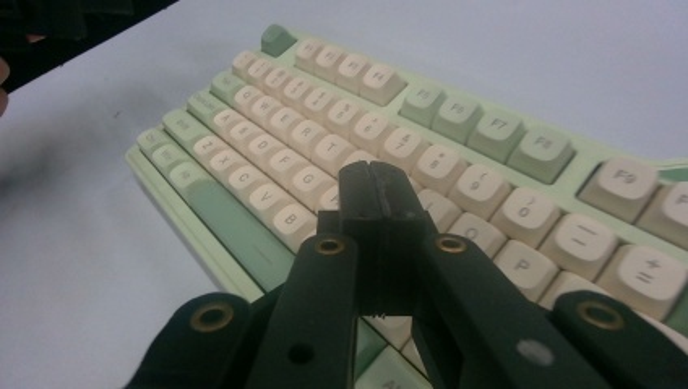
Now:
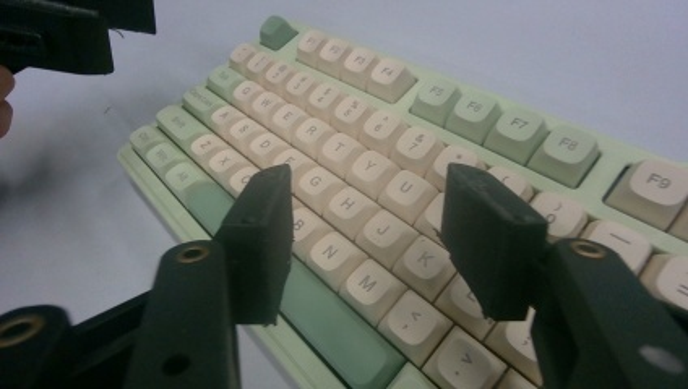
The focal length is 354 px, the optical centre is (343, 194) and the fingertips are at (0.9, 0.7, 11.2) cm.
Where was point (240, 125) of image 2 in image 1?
[240, 127]
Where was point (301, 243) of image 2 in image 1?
[292, 236]
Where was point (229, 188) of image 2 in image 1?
[228, 186]
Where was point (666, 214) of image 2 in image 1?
[632, 208]
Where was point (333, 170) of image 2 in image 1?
[325, 169]
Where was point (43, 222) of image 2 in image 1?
[42, 219]
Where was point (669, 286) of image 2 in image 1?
[629, 273]
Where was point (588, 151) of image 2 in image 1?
[561, 149]
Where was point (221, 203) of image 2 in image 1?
[221, 199]
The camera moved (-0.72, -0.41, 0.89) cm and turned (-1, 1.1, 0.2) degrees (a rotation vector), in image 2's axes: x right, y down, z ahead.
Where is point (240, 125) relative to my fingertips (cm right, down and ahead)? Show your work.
In image 1: (240, 127)
Lens distortion: small
Without the rotation = (240, 127) rotated by (1, -1.1, -0.2) degrees = (232, 121)
Shift in x = 232 - 240 = -8 px, too small to triangulate
Depth by eye ~ 18.1 cm
Right of the camera = (x - centre x) * depth / focal length = (240 - 343) * 18.1 / 354 = -5.3 cm
Down from the camera = (y - centre y) * depth / focal length = (125 - 194) * 18.1 / 354 = -3.5 cm
Offset = (right, down, depth) - fingertips = (-5.3, -3.5, 18.1) - (0.9, 0.7, 11.2) = (-6.2, -4.2, 6.9) cm
Between the fingers? no
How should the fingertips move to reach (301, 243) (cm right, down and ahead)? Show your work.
In image 1: (292, 236)
Lens distortion: small
Without the rotation = (292, 236) rotated by (1, -1.1, -0.2) degrees = (285, 230)
Shift in x = 285 - 301 = -16 px
Pixels from centre = 285 - 343 = -58 px
Depth = (focal length * move right - pixels from centre * move ahead) / shift = (354 * (-0.72) - (-58) * 0.89) / (-16) = (-254.88 - (-51.62)) / (-16) = -203.26 / (-16) = 12.7 cm
Right of the camera = (x - centre x) * depth / focal length = (301 - 343) * 12.7 / 354 = -1.5 cm
Down from the camera = (y - centre y) * depth / focal length = (243 - 194) * 12.7 / 354 = 1.8 cm
Offset = (right, down, depth) - fingertips = (-1.5, 1.8, 12.7) - (0.9, 0.7, 11.2) = (-2.4, 1.1, 1.5) cm
Between the fingers? maybe
